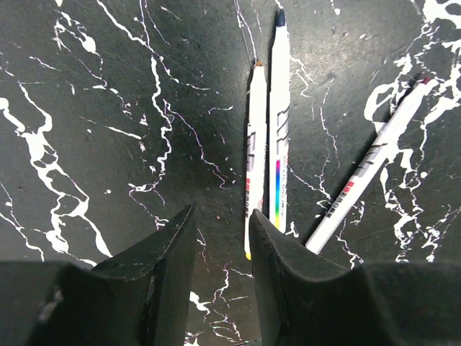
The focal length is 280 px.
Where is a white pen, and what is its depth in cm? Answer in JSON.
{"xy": [392, 130], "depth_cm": 15.4}
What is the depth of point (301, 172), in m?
0.172
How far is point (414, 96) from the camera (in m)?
0.145
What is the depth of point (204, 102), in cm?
14.5
